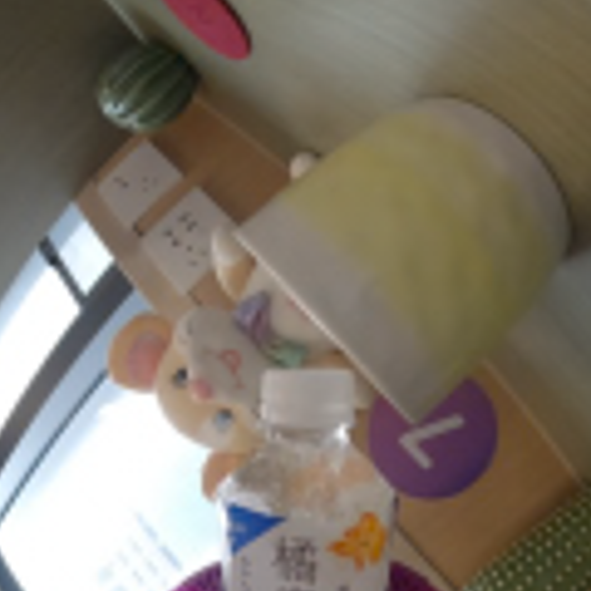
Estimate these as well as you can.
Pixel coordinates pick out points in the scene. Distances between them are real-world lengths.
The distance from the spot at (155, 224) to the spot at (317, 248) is 0.385m.
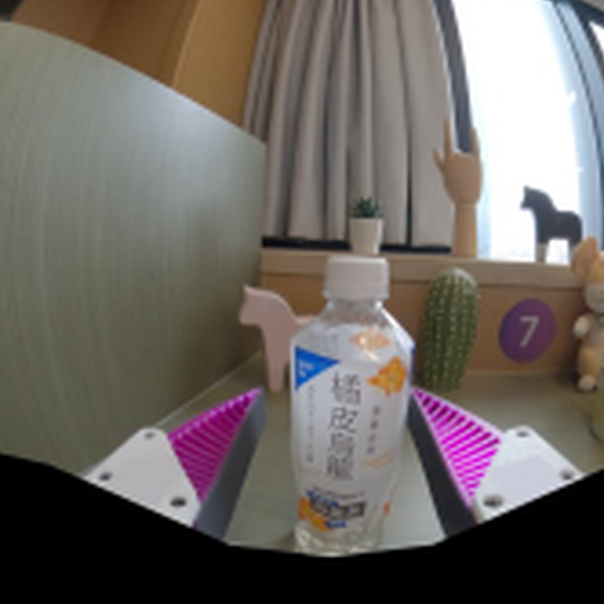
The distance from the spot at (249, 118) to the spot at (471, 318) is 0.899m.
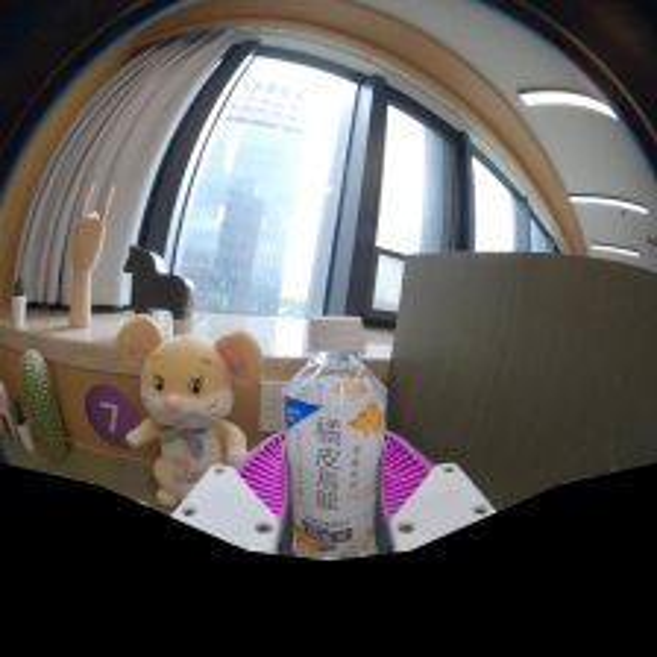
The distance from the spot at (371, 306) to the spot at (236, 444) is 0.886m.
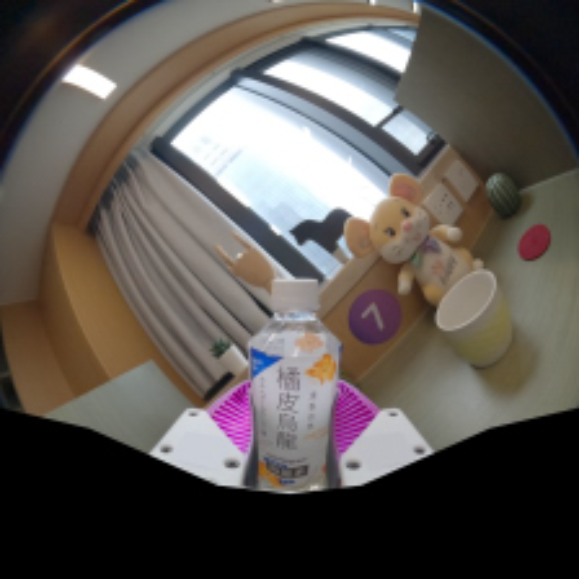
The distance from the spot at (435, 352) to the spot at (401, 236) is 0.200m.
